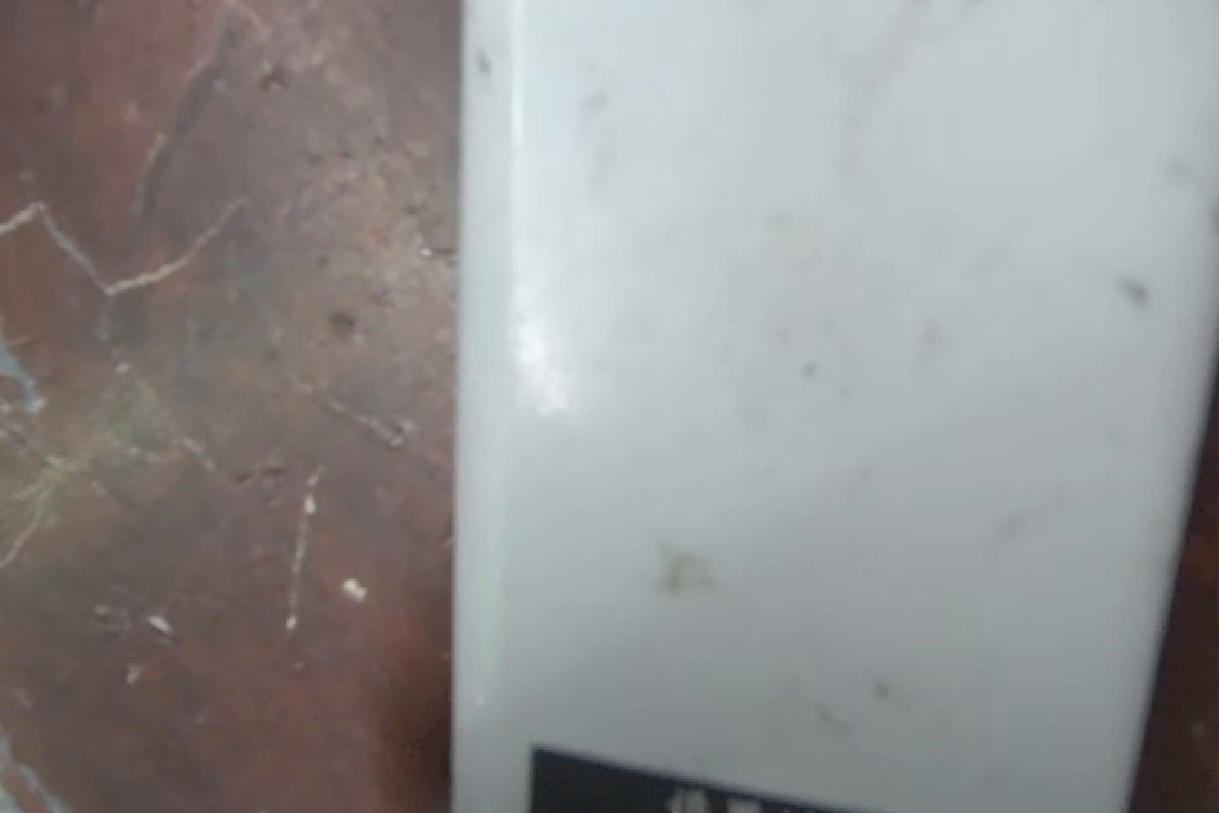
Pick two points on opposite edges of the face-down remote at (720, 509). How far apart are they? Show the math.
Real size ≈ 5.1 cm
Opposite edges: (455, 506), (1186, 515)
Size in pixels = √((1186 − 455)² + (515 − 506)²) = 731 px
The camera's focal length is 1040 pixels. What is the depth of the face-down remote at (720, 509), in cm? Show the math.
Depth = focal length × real size / size in pixels = 1040 × 5.1 / 731 = 7.3 cm
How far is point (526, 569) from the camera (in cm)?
7.7
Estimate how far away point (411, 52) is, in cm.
9.0
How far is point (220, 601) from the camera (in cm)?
10.7
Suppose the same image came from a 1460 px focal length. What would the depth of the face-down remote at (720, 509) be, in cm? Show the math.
Depth = focal length × real size / size in pixels = 1460 × 5.1 / 731 = 10.2 cm
